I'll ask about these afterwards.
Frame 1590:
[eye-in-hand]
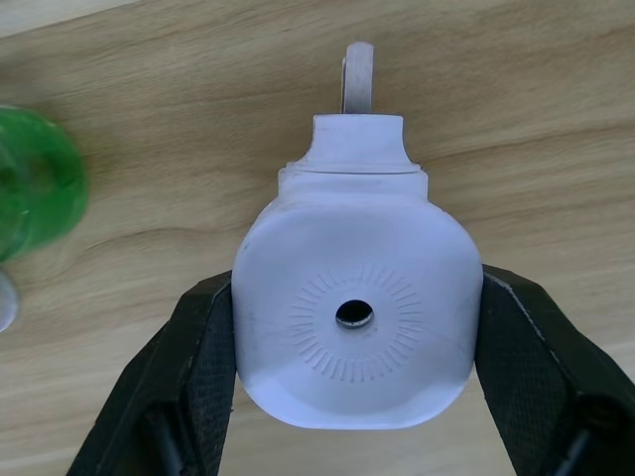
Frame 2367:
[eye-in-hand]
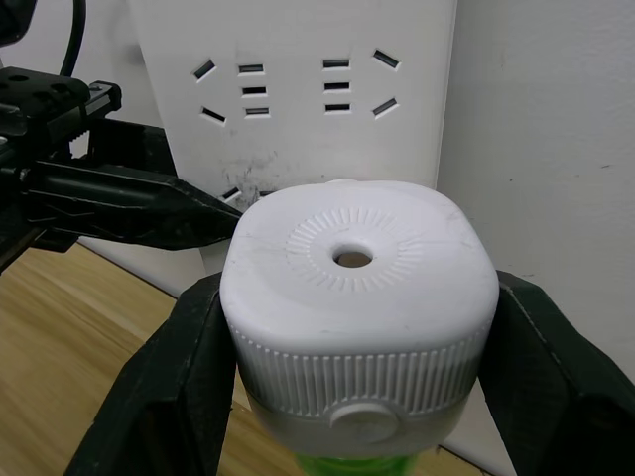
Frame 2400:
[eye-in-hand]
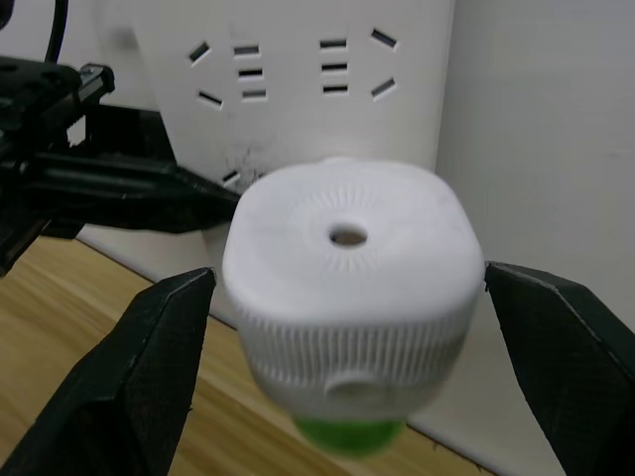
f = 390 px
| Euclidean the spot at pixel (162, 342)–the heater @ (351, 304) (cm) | 3.5 |
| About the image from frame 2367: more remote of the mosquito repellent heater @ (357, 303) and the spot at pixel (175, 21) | spot at pixel (175, 21) |
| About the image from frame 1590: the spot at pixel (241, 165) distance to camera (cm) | 11.9 |
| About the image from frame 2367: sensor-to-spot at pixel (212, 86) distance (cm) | 11.0 |
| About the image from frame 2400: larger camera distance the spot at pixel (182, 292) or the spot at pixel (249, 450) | spot at pixel (249, 450) |
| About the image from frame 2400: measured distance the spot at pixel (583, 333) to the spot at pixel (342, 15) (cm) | 9.3 |
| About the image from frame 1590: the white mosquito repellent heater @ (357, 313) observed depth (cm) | 9.0 |
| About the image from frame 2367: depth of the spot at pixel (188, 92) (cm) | 11.1 |
